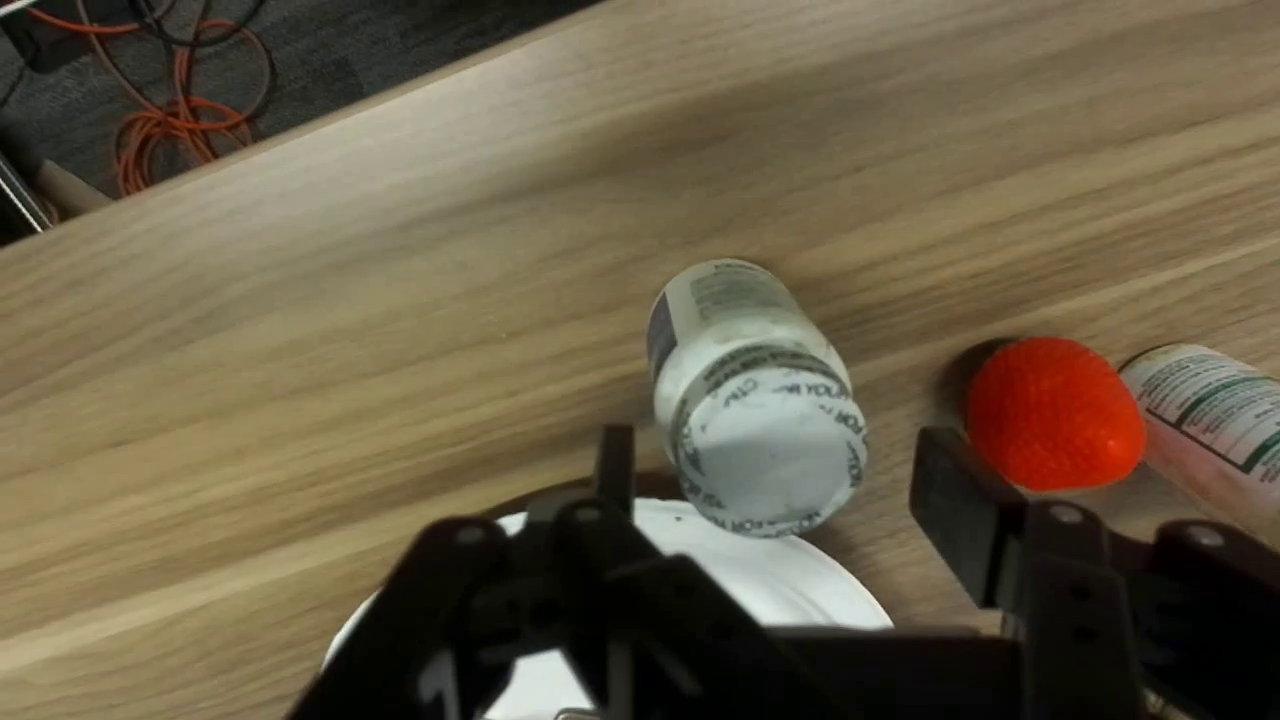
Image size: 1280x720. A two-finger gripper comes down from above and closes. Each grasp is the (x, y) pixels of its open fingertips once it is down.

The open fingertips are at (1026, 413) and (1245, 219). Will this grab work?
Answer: No

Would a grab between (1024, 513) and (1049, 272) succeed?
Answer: Yes

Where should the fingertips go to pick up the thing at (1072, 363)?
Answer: [[963, 472], [1116, 318]]

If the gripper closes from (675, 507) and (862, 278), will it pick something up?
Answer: Yes

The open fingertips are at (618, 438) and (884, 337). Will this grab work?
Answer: Yes

